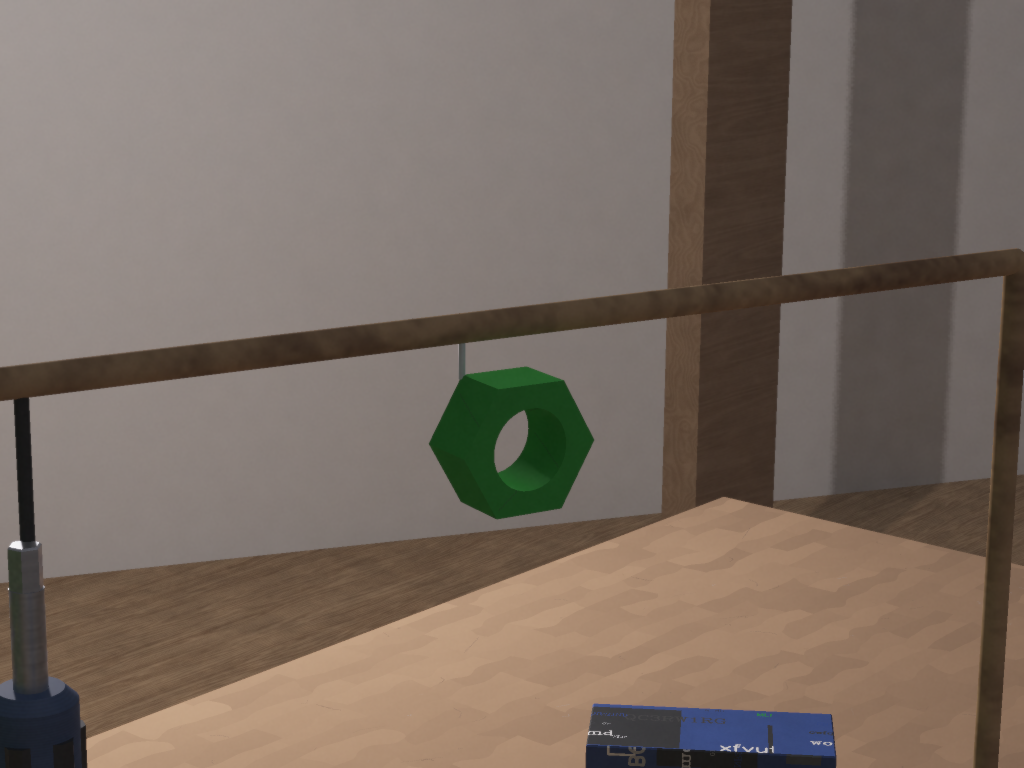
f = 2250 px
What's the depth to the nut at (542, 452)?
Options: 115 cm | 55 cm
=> 55 cm
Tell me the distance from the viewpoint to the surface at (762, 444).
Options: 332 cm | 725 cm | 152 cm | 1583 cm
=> 332 cm
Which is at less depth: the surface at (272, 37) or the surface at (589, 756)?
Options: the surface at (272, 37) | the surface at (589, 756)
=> the surface at (589, 756)
